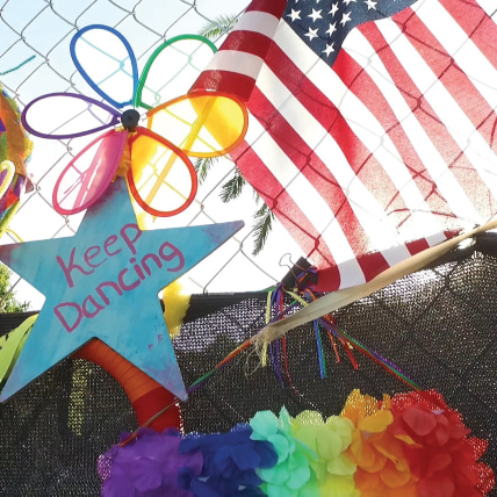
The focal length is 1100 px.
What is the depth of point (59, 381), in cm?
132.3
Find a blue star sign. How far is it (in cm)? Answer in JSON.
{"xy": [107, 288], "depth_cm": 125.3}
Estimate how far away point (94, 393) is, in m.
1.304
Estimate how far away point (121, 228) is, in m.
1.273
